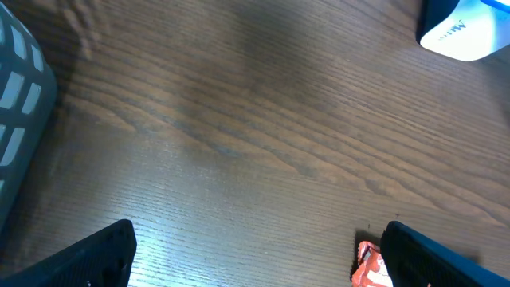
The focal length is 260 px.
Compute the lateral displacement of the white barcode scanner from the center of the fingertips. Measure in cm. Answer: Right by 22.6 cm.
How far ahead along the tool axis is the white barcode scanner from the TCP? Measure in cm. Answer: 23.3 cm.
